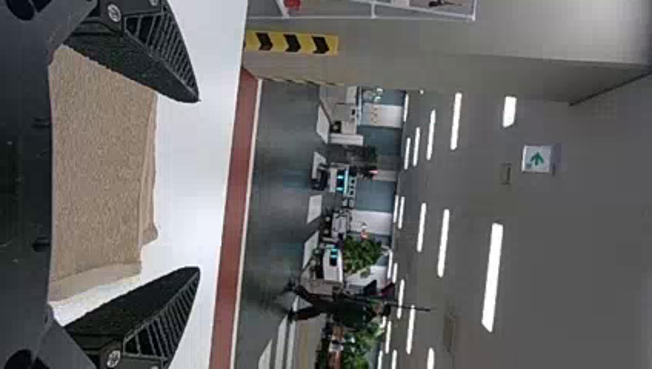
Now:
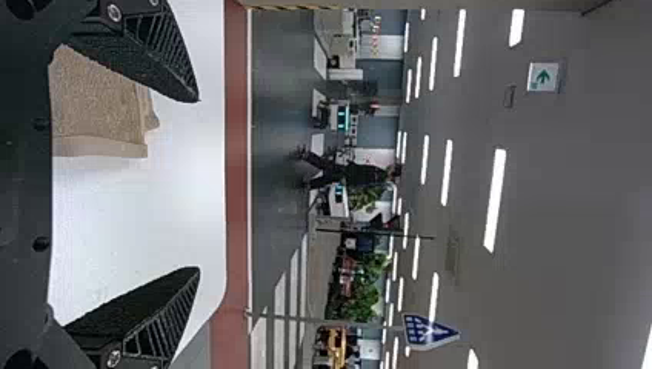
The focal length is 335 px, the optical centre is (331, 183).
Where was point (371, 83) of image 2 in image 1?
[370, 149]
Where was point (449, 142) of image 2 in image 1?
[446, 211]
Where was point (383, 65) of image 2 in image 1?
[383, 132]
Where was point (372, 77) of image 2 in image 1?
[372, 143]
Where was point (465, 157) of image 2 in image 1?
[462, 228]
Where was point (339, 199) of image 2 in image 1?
[333, 262]
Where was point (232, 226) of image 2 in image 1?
[221, 289]
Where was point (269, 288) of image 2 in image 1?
[254, 359]
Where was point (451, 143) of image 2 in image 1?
[448, 213]
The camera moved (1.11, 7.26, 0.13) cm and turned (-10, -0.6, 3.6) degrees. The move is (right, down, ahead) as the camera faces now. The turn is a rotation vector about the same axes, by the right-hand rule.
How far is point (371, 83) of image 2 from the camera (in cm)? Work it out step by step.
Same point in image 1: (370, 149)
Lens distortion: small
Without the rotation = (370, 149) rotated by (10, 0.6, -3.6) degrees = (371, 86)
Parallax in y = 86 − 83 = 3 px, too small to triangulate
Depth ≈ 1240.9 cm
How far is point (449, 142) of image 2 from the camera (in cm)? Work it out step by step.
Same point in image 1: (446, 211)
Lens distortion: small
Without the rotation = (446, 211) rotated by (10, 0.6, -3.6) degrees = (450, 145)
Parallax in y = 145 − 142 = 3 px, too small to triangulate
Depth ≈ 638.5 cm
